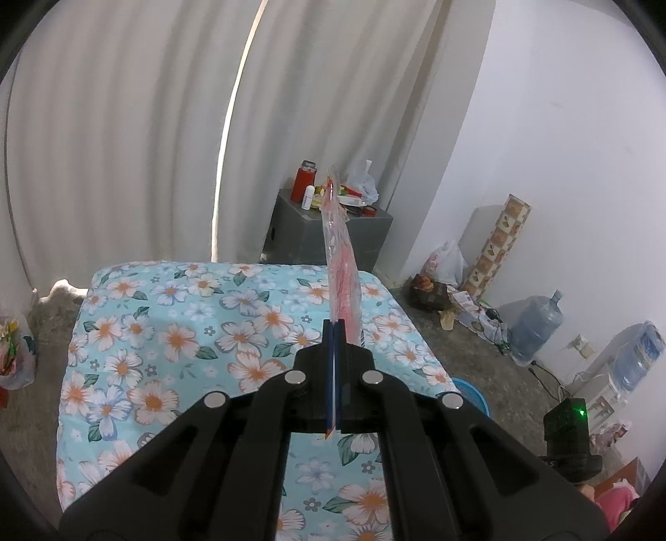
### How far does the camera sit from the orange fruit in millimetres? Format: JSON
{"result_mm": null}

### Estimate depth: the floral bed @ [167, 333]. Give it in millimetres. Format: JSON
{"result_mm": 301}

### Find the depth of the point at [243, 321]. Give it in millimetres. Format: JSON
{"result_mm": 374}

